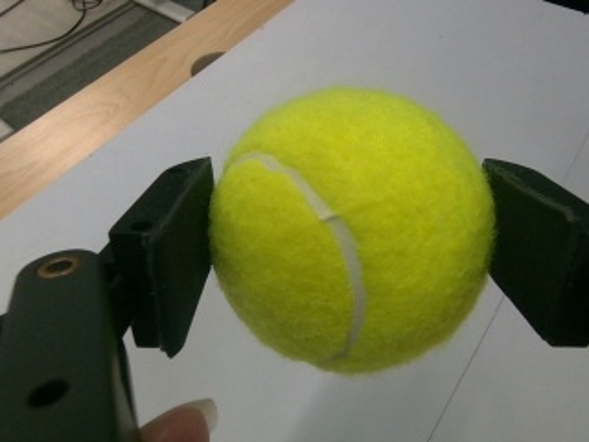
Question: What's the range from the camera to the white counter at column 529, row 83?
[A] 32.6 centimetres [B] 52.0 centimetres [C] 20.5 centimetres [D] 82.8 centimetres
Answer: A

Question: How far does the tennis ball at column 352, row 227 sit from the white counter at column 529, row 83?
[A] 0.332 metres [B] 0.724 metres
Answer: A

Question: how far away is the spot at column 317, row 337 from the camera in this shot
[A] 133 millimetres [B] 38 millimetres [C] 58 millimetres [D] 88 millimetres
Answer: D

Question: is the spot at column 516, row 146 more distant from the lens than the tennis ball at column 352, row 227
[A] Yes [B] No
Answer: A

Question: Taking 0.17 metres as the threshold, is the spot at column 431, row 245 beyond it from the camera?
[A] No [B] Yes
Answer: A

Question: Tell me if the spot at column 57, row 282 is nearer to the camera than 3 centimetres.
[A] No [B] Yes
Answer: A

